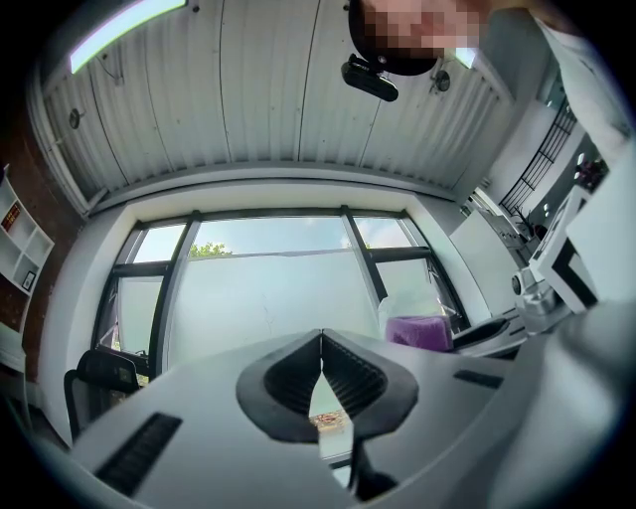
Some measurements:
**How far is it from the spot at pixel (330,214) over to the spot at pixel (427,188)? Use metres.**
1.446

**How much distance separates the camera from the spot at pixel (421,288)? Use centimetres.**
48.5

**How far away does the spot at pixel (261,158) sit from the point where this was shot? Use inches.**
53.1

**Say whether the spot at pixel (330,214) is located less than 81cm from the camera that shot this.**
no

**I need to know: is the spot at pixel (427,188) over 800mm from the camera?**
yes

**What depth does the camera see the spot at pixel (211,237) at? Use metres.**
1.317

